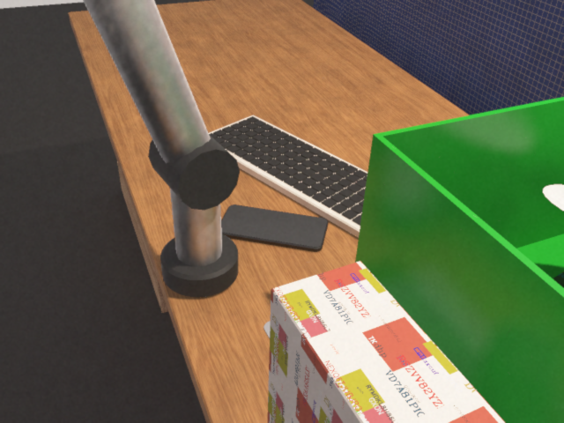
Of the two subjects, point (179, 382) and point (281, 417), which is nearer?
point (281, 417)

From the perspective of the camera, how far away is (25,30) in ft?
12.740

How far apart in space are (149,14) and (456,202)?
0.303 m

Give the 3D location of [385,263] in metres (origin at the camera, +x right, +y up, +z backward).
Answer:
(0.107, -0.053, -0.594)

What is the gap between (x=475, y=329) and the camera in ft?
1.570

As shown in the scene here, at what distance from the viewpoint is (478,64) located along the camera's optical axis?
1170mm

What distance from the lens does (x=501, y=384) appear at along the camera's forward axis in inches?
18.21

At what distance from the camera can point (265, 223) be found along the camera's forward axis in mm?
792

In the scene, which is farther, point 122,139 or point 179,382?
point 179,382

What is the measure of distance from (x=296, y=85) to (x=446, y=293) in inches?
30.65

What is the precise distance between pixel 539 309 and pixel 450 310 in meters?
0.107

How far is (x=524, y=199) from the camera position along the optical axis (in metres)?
0.716

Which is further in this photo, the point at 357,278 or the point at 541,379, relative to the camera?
the point at 541,379

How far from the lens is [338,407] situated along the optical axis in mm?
242

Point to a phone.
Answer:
(274, 227)

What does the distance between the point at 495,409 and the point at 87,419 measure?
128.4cm

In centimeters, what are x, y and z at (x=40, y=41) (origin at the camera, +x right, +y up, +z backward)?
(-156.9, 110.0, -371.6)

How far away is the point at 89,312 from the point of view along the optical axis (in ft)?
5.915
